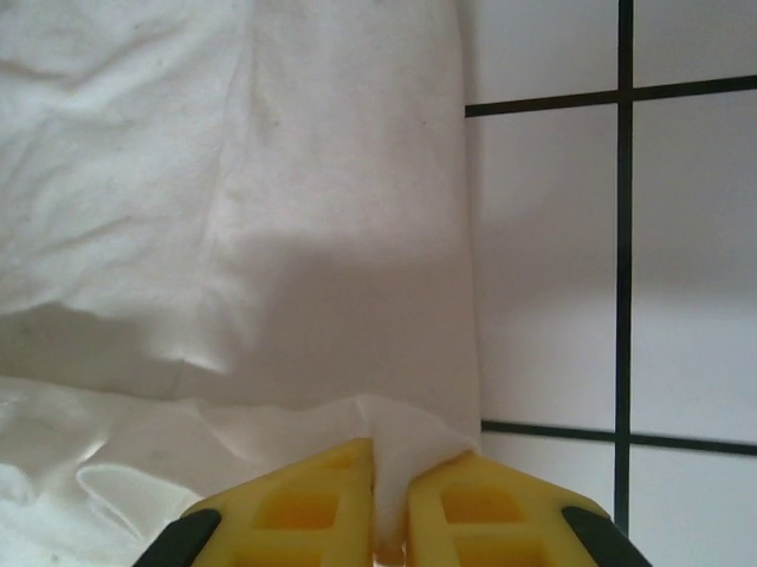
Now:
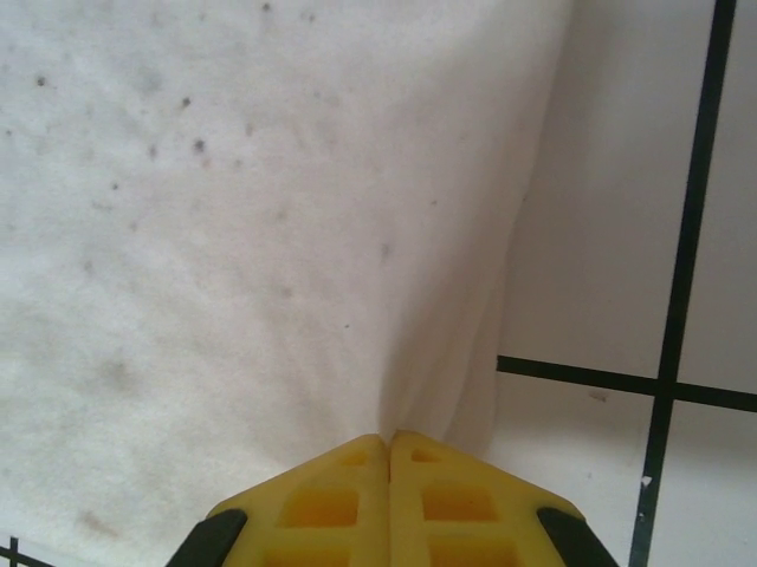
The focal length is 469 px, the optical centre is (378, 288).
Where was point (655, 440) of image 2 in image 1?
moved
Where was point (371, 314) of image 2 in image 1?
out of view
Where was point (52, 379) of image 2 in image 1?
out of view
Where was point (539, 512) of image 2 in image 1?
on the gripper
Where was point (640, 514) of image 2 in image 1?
out of view
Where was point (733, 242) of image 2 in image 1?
out of view
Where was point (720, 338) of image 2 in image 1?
out of view
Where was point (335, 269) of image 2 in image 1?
out of view
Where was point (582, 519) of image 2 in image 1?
on the gripper
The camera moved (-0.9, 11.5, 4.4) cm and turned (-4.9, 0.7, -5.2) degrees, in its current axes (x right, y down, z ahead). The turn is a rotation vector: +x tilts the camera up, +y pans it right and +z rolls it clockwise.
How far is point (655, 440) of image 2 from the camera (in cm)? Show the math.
Match in image 1: it moved, so can't triangulate
Depth ≈ 10.7 cm
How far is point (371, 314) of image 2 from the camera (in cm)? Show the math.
Match in image 1: out of view, so can't triangulate
Depth ≈ 11.6 cm
